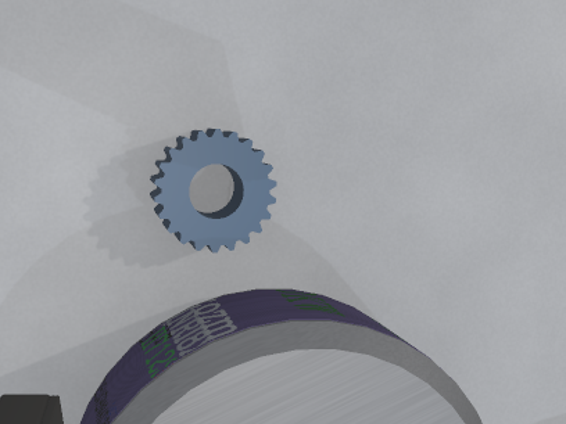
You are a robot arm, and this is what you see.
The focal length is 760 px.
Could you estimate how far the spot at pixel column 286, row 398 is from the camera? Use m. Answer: 0.134
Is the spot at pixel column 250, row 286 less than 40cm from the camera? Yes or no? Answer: yes
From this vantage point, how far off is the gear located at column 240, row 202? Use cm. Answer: 15.3
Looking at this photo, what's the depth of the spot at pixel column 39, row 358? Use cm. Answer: 15.7
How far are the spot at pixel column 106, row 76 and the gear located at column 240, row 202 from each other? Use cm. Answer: 3.8
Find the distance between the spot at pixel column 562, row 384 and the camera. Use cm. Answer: 19.0
